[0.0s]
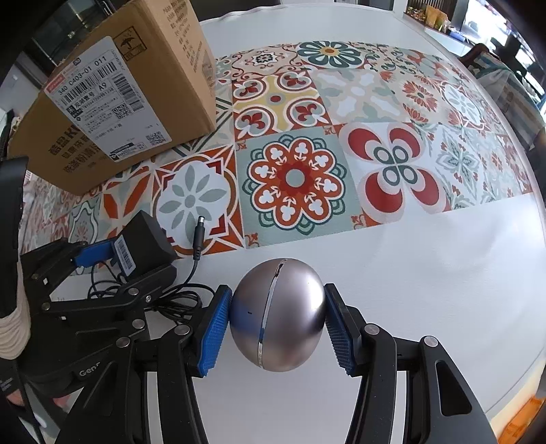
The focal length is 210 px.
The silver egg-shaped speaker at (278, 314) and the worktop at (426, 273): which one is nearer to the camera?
silver egg-shaped speaker
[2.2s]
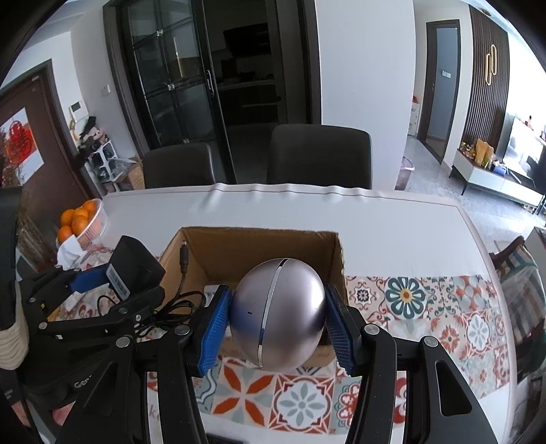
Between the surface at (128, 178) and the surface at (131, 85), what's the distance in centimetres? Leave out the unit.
85.5
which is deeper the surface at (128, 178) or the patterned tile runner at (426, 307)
surface at (128, 178)
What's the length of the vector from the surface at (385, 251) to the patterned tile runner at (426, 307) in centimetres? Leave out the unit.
15.7
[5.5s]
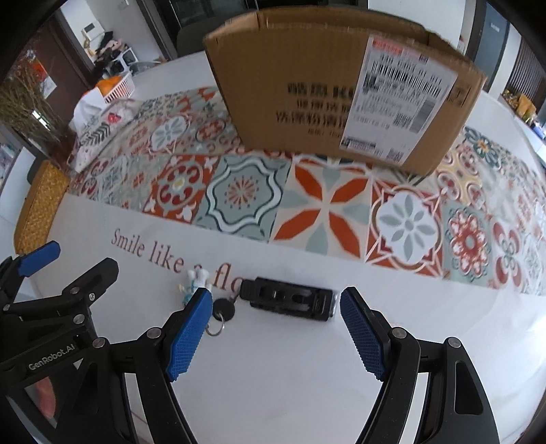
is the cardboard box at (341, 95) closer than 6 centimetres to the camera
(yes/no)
No.
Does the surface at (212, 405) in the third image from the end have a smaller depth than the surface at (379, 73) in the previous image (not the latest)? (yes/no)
Yes.
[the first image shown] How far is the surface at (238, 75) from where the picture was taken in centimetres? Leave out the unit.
20.6
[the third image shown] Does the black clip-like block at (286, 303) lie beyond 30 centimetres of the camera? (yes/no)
No.
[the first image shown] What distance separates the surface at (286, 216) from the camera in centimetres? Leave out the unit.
15.8
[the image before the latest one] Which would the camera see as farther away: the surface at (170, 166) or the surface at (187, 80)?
surface at (187, 80)
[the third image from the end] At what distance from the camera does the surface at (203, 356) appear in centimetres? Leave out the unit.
6.6
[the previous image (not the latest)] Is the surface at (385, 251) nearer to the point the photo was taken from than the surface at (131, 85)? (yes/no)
Yes.
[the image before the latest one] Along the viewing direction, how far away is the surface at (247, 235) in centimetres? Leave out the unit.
28.7
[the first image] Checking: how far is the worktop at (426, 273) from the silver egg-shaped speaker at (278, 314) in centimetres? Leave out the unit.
12.6
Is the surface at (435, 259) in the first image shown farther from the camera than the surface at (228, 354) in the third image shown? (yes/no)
No.
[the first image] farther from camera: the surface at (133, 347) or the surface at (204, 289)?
surface at (204, 289)
